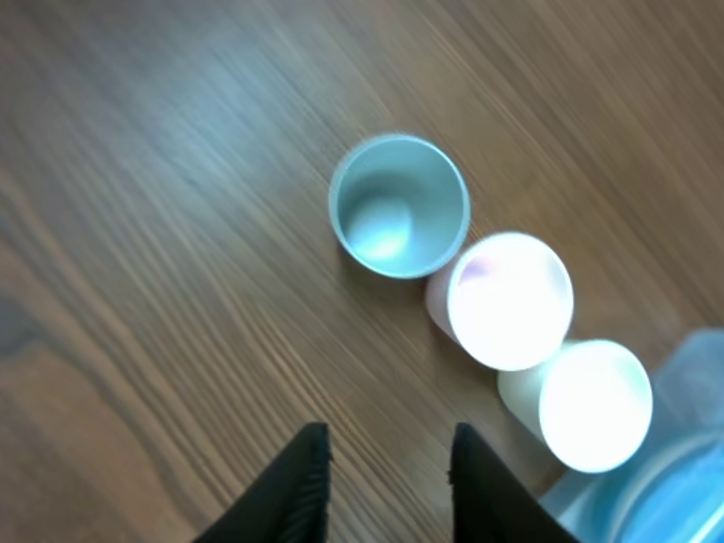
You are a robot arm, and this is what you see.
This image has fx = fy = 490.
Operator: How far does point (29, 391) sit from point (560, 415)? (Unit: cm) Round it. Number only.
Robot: 33
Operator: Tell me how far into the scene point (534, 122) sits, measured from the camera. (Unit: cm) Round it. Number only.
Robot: 37
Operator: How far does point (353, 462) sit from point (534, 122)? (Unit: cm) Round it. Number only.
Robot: 28
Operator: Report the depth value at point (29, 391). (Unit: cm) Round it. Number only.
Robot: 32
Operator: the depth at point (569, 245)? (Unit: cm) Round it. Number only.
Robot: 37
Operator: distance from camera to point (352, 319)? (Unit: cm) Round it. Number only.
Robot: 34
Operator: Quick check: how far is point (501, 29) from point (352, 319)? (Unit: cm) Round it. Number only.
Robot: 25
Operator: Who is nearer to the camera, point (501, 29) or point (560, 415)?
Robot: point (560, 415)
